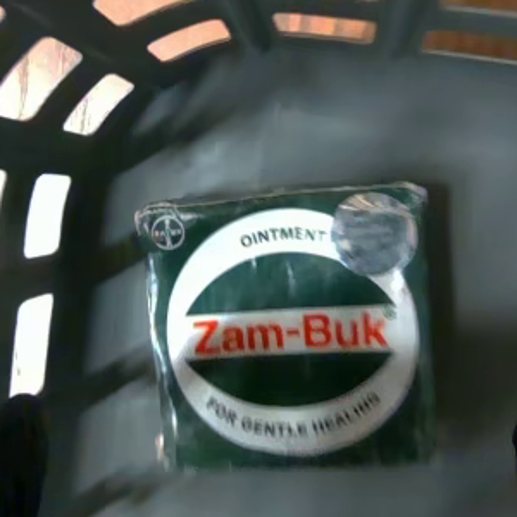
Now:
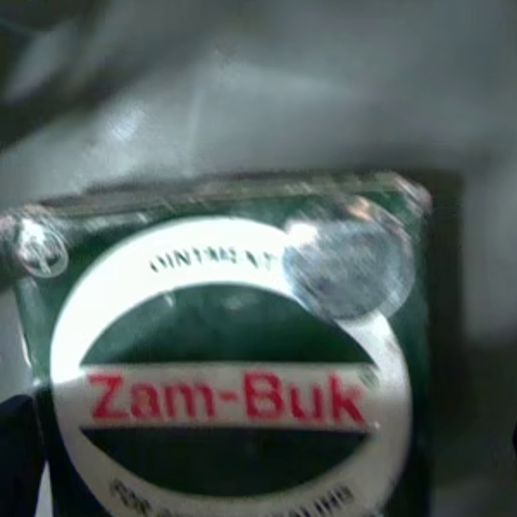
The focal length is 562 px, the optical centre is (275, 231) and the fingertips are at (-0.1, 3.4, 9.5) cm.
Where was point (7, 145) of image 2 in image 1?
[131, 167]
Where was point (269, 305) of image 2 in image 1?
[322, 266]
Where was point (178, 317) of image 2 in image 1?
[258, 277]
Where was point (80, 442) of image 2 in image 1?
[185, 370]
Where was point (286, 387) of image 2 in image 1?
[333, 323]
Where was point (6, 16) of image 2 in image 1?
[145, 78]
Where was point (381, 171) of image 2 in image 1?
[392, 182]
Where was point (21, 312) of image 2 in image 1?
[149, 277]
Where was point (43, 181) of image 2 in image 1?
[153, 193]
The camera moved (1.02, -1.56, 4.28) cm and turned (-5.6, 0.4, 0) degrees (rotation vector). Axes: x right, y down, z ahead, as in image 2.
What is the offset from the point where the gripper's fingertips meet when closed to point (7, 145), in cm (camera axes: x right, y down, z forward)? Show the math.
Match in image 1: (131, 167)
Lens distortion: small
Without the rotation = (131, 167) rotated by (5.6, -0.4, 0) degrees = (124, 110)
Parallax in x = 124 - 7 = 117 px
Pixels from centre = 124 - 275 = -151 px
Depth = (focal length * move right - pixels from centre * move ahead) / parallax = (562 * 1.02 - (-151) * 4.28) / 117 = (573.24 - (-646.28)) / 117 = 1219.52 / 117 = 10.4 cm
Right of the camera = (x - centre x) * depth / focal length = (7 - 275) * 10.4 / 562 = -5.0 cm
Down from the camera = (y - centre y) * depth / focal length = (145 - 231) * 10.4 / 562 = -1.6 cm
From the fingertips = (right, down, depth) - fingertips = (-5.0, -1.6, 10.4) - (-0.1, 3.4, 9.5) = (-4.9, -5.0, 0.9) cm
Between the fingers? no
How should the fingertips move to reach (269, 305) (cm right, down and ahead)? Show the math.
Match in image 1: (322, 266)
Lens distortion: small
Without the rotation = (322, 266) rotated by (5.6, -0.4, 0) degrees = (318, 211)
Parallax in y = 211 - 305 = -94 px
Pixels from centre = 211 - 231 = -20 px
Depth = (focal length * move down - pixels from centre * move ahead) / parallax = (562 * (-1.56) - (-20) * 4.28) / (-94) = (-876.72 - (-85.6)) / (-94) = -791.12 / (-94) = 8.4 cm
Right of the camera = (x - centre x) * depth / focal length = (269 - 275) * 8.4 / 562 = -0.1 cm
Down from the camera = (y - centre y) * depth / focal length = (305 - 231) * 8.4 / 562 = 1.1 cm
From the fingertips = (right, down, depth) - fingertips = (-0.1, 1.1, 8.4) - (-0.1, 3.4, 9.5) = (0.0, -2.3, -1.1) cm
Between the fingers? no
